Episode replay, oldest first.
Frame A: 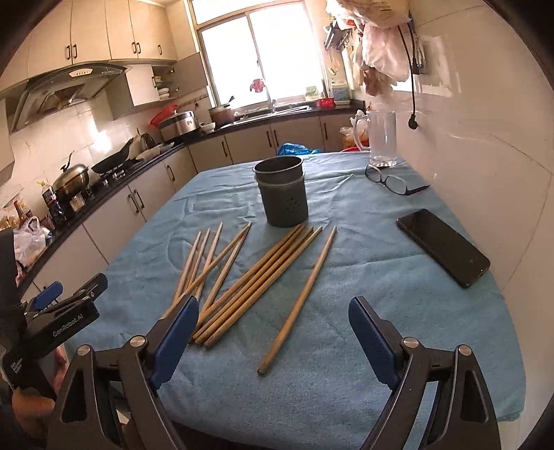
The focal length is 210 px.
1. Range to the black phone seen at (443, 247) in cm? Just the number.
23
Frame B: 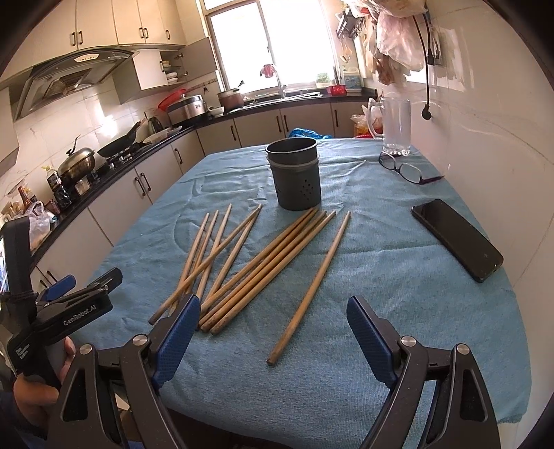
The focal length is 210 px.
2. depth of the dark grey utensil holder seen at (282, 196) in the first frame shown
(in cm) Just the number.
32
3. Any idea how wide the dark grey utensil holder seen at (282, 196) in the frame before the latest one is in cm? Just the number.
7
